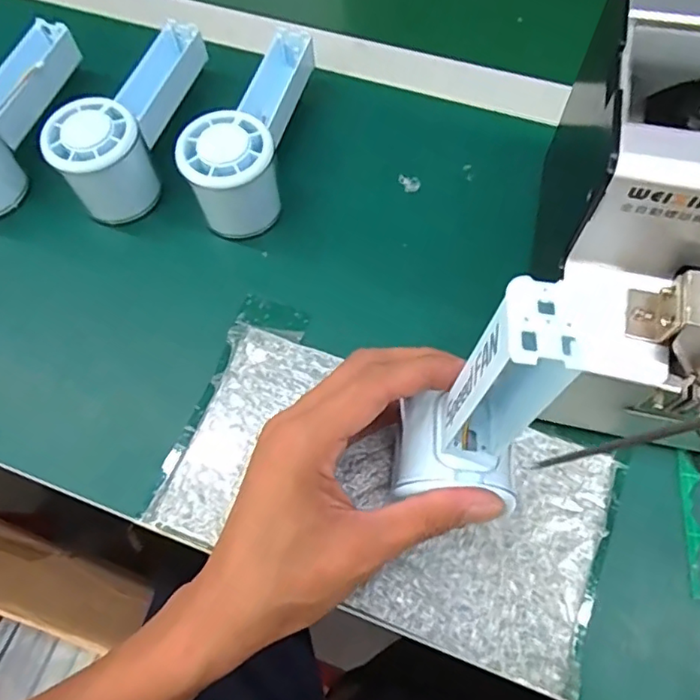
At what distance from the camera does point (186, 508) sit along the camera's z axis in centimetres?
31.2

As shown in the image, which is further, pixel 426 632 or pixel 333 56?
pixel 333 56

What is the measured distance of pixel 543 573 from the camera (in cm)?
29.2

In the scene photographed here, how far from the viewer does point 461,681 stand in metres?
0.57

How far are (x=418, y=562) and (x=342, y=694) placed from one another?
0.50 m

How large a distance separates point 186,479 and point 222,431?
0.105 feet

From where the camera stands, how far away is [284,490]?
0.24 m

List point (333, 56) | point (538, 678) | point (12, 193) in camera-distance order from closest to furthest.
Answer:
point (538, 678)
point (12, 193)
point (333, 56)

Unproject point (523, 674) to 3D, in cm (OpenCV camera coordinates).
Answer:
(8.2, 15.4, 27.6)

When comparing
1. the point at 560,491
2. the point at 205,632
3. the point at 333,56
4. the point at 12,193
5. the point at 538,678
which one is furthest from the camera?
the point at 333,56

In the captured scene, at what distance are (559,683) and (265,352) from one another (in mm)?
228

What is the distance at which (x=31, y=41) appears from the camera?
416 mm

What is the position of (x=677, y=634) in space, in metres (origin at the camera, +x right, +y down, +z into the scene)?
(0.159, 0.138, 0.282)

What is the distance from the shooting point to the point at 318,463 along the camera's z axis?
0.24m

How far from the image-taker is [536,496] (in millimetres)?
308

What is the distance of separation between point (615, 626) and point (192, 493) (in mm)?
225

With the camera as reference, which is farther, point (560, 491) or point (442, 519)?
point (560, 491)

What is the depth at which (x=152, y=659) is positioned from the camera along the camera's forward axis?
25.0 centimetres

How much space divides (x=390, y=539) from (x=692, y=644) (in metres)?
0.16

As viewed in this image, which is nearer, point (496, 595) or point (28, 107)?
point (496, 595)

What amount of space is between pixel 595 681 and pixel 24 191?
45.4cm

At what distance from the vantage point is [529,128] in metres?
0.42

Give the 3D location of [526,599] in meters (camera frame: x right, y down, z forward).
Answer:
(0.087, 0.124, 0.287)
